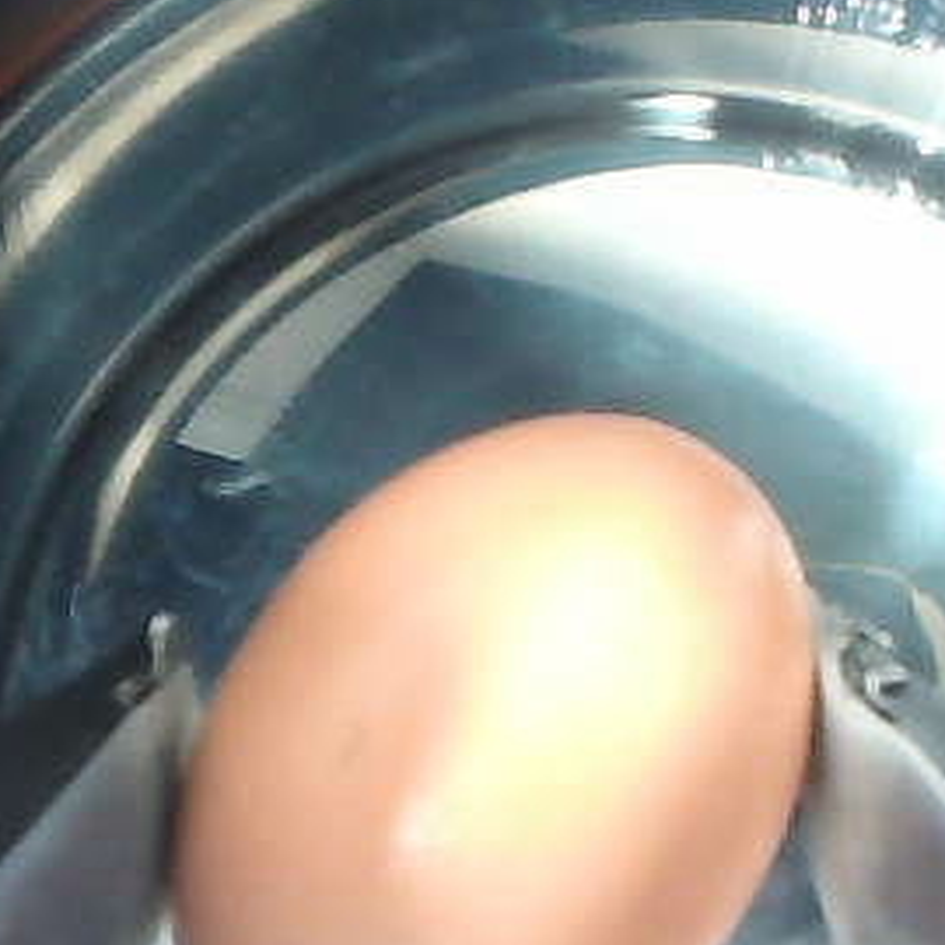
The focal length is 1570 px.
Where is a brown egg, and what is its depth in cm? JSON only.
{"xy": [498, 757], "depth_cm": 10.3}
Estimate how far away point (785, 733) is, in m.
0.116
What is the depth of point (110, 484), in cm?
16.4
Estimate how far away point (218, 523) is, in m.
0.166
